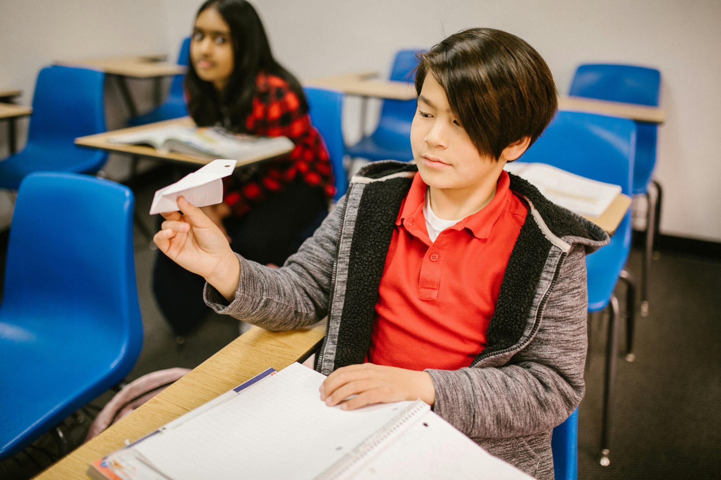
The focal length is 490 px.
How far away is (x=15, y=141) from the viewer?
2.71m

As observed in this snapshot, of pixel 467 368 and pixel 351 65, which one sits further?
pixel 351 65

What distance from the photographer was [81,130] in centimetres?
261

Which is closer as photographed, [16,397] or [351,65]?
[16,397]

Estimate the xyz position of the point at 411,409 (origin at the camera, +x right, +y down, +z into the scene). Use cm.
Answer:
(6, 21, 60)

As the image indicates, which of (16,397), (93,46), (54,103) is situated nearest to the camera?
(16,397)

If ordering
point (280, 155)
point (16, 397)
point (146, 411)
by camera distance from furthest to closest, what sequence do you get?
point (280, 155) → point (16, 397) → point (146, 411)

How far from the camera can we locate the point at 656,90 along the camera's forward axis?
2.71 m

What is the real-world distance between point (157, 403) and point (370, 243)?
0.42 m

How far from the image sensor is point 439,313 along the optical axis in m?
0.85

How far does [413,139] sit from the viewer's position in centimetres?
81

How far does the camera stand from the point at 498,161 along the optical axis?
83 centimetres

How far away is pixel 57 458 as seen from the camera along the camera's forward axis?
1362mm

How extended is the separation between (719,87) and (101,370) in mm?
3274

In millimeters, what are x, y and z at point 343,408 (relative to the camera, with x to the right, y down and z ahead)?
(-22, 217, 625)

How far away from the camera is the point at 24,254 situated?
1.24 m

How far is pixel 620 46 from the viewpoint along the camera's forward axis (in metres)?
2.90

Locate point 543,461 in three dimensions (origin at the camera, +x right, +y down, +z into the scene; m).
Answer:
(0.30, 0.36, 0.79)

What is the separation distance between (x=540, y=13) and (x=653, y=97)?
843mm

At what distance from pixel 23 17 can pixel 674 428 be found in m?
3.70

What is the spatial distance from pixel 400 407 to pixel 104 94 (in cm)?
344

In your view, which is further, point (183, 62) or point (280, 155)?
point (183, 62)

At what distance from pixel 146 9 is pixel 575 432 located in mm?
4141
